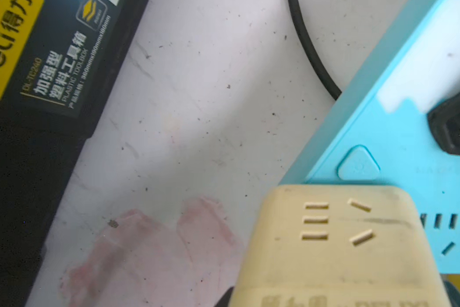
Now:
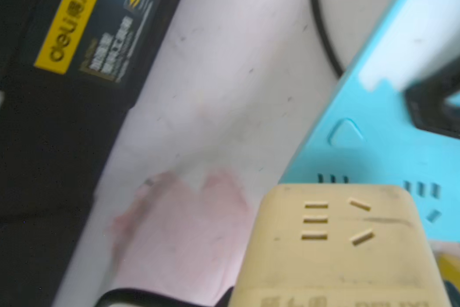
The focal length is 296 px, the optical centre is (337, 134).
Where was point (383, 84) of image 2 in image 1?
moved
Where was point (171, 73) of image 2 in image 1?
[136, 96]
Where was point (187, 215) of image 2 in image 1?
[162, 257]
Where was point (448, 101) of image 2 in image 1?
moved
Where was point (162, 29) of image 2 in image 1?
[122, 46]
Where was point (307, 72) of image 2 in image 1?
[291, 83]
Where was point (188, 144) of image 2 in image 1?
[159, 174]
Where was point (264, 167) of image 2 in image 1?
[250, 192]
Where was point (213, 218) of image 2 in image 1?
[193, 257]
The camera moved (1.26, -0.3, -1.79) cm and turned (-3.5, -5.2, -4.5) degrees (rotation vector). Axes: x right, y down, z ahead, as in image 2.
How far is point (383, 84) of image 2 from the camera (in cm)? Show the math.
In image 1: it moved, so can't triangulate
Depth ≈ 12.1 cm
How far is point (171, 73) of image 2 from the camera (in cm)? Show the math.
In image 1: (136, 96)
Lens distortion: small
Corrected for the turn = (136, 96) rotated by (3.5, 5.2, 4.5) degrees = (175, 66)
Shift in y = 66 - 73 = -7 px, too small to triangulate
Depth ≈ 22.6 cm
